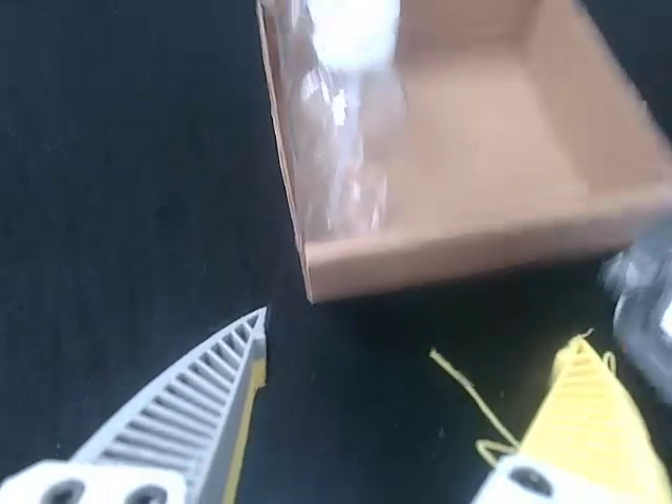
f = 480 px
* **farther item, the spot at (347, 274) vs the spot at (36, 224):** The spot at (36, 224).
* **farther item, the spot at (79, 45) vs the spot at (381, 378):** The spot at (79, 45).
* **farther item, the spot at (208, 441) vs the spot at (87, 420):** The spot at (87, 420).
* **estimated depth of the spot at (255, 307):** 226 millimetres.
* **true distance the spot at (347, 274) to the spot at (36, 224):** 166 millimetres.
* **distance between the spot at (208, 441) and the spot at (87, 420):** 145 millimetres.
